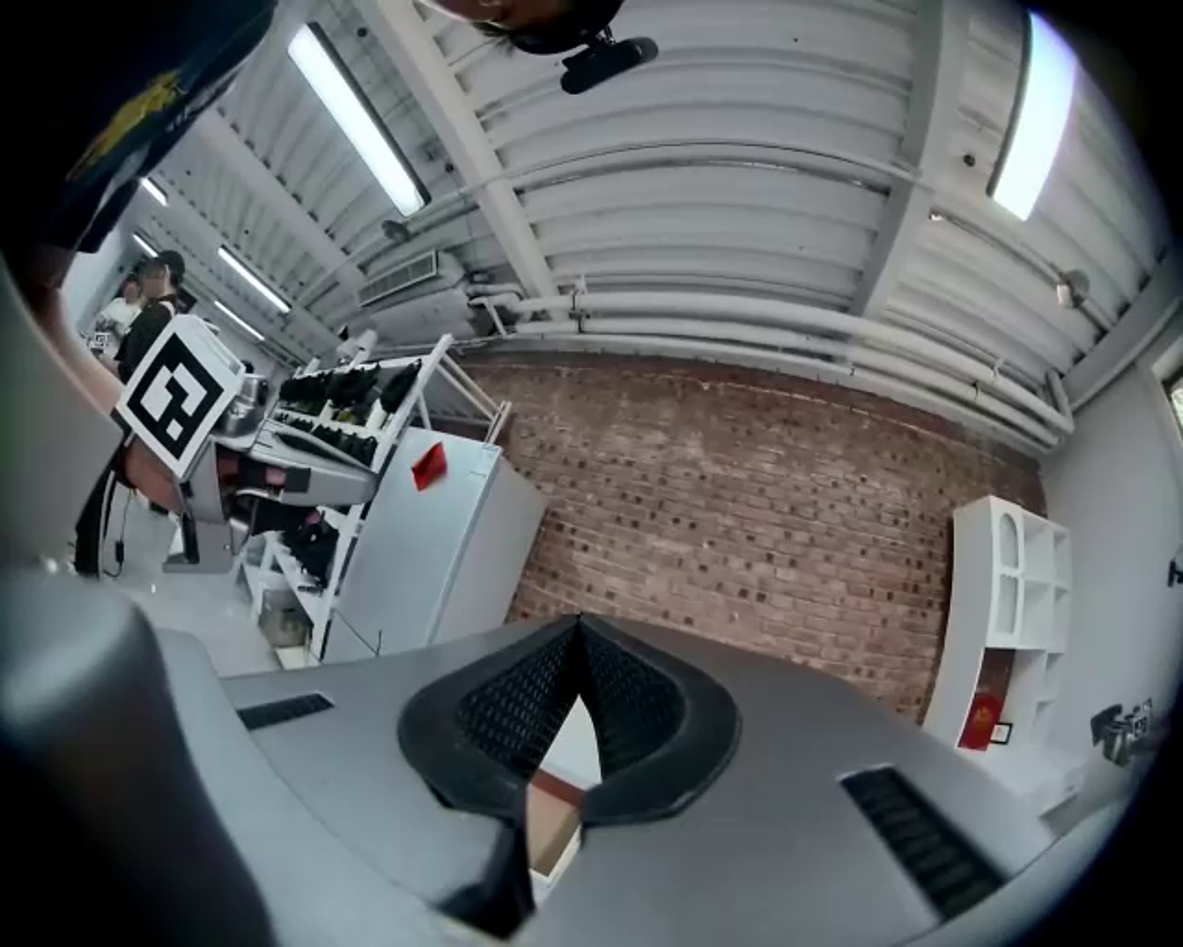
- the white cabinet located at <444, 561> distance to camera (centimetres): 80.2
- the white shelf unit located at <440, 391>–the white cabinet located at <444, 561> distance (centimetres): 100.1
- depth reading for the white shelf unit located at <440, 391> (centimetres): 138.8
